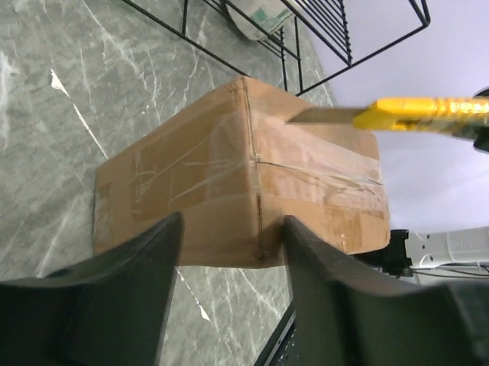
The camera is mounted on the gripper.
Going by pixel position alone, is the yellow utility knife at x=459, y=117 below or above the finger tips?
The yellow utility knife at x=459, y=117 appears above the finger tips in the camera image.

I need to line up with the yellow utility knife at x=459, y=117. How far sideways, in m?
For the yellow utility knife at x=459, y=117: 0.093 m right.

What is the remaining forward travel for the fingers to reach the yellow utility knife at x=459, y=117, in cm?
1.7 cm ahead.

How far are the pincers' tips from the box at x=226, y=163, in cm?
About 2.8 cm.

